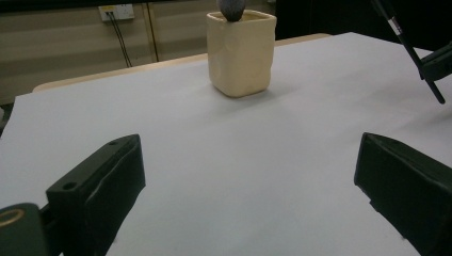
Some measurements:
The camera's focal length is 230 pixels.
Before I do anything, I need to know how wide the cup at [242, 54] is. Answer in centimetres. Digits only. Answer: 9.4
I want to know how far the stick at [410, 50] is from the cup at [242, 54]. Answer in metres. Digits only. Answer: 0.191
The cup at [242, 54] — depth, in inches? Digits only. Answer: 12.2
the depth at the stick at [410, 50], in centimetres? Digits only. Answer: 25.2
